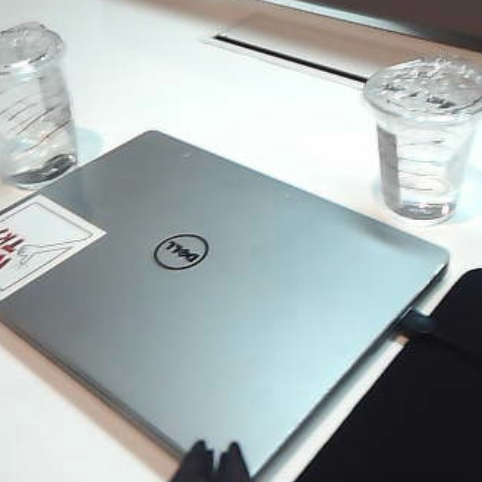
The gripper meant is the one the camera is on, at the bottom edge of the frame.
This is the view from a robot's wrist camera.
the laptop from gripper fingertips	360 millimetres
